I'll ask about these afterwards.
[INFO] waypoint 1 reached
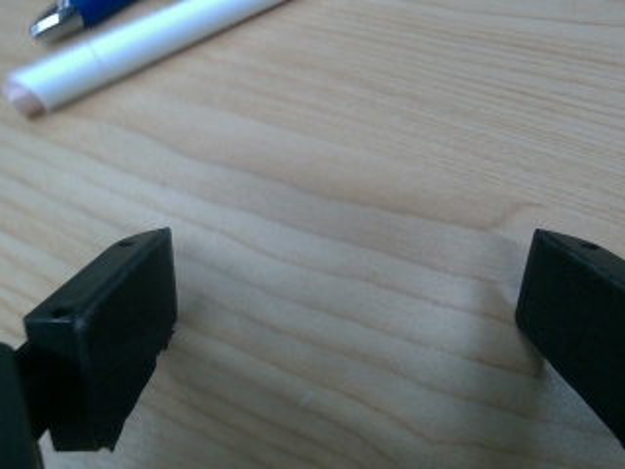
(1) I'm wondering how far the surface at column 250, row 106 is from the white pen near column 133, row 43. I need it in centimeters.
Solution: ~4.3 cm
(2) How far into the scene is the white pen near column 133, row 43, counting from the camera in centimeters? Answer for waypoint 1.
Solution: Roughly 13.2 cm from the viewpoint.
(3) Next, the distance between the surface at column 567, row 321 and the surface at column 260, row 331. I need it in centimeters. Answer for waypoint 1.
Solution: I'd say 6.4 cm.
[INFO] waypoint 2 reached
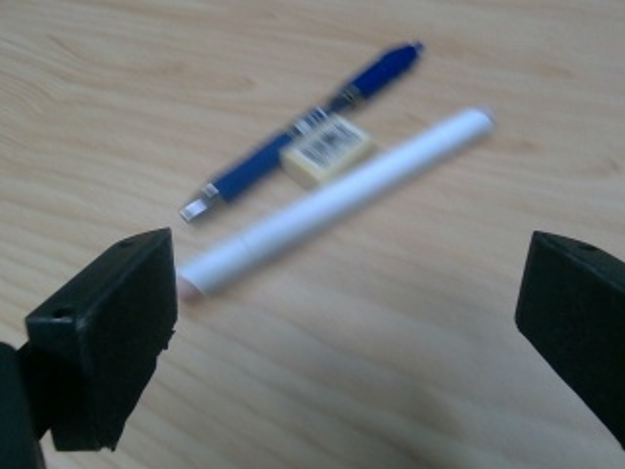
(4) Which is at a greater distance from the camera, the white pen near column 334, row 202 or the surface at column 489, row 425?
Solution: Looks like the white pen near column 334, row 202.
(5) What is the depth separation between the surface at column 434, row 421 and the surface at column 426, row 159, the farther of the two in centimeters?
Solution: I'd say 5.0 cm.
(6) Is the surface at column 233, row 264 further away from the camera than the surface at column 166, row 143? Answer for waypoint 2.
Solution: No
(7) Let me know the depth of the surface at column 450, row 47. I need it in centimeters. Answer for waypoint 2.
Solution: 22.2 cm or so.
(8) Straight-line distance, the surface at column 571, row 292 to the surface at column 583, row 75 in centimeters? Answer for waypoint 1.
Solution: About 9.7 cm.
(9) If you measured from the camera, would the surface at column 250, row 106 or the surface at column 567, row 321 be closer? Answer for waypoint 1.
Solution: The surface at column 567, row 321 is nearer.
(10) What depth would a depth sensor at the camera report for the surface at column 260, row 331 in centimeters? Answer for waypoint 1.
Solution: It's 10.2 cm away.
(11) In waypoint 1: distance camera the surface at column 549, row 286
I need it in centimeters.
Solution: The camera is 8.2 cm from the surface at column 549, row 286.
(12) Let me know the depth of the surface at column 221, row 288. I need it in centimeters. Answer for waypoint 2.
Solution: It's 14.8 cm away.
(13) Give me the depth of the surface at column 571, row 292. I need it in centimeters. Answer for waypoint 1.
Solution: 7.6 cm, roughly.
